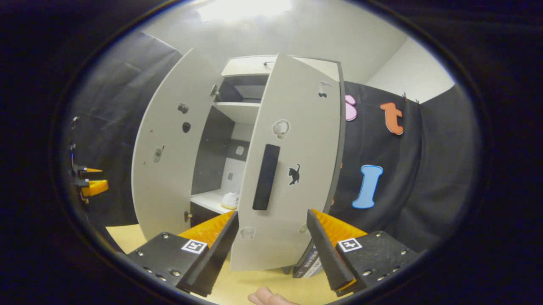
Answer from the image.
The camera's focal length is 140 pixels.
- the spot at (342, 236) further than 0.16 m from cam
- no
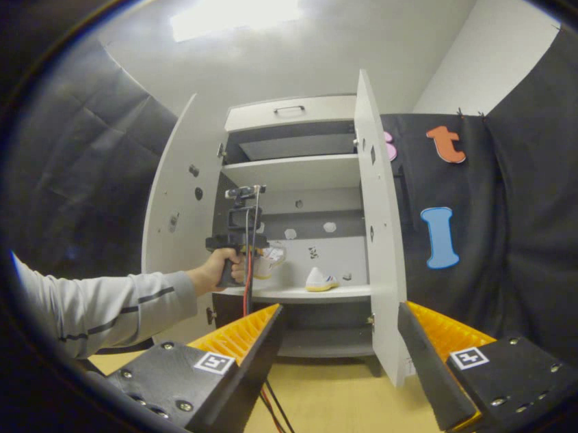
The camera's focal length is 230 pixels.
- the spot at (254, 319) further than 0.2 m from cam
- no
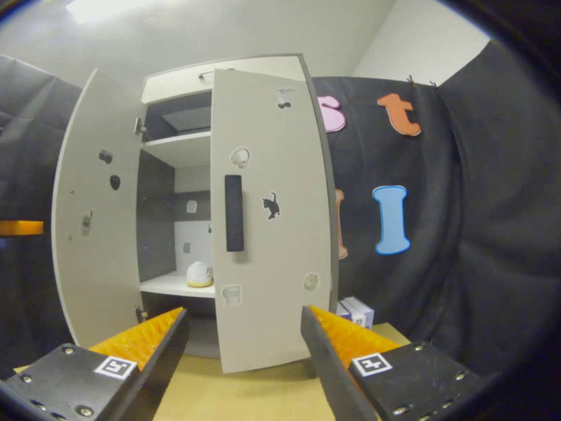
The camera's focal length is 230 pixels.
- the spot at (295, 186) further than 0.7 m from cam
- no
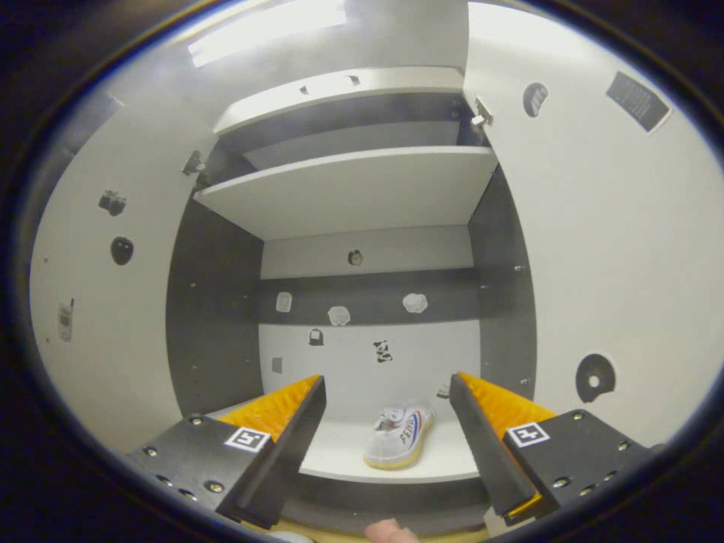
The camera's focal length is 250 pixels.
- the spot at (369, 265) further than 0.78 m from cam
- no
